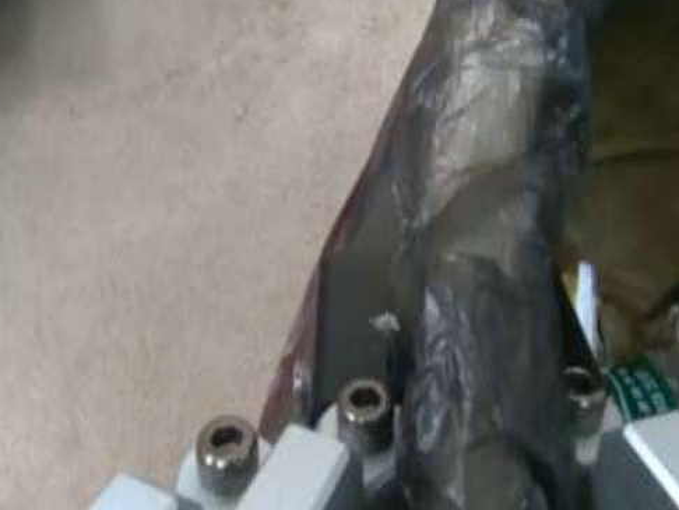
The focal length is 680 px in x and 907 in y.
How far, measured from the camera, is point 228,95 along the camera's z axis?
0.592 meters

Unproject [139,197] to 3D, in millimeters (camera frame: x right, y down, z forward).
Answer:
(-162, -35, 556)

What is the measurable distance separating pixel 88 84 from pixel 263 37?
0.510 ft

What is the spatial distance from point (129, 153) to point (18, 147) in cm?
9.5

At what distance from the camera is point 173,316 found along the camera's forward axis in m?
0.517

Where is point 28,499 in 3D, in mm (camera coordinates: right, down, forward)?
(-210, 124, 465)

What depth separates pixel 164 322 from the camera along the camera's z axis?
51.5cm

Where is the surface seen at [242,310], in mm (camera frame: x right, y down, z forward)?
(-73, 31, 517)

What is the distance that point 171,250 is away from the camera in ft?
1.763

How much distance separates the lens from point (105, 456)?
1.562 feet

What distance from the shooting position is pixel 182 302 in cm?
52.1

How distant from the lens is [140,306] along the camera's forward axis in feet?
1.703

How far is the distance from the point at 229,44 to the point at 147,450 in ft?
0.920

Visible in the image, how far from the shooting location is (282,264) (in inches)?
20.88

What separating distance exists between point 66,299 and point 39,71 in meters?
0.177

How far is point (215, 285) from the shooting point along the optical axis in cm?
52.5
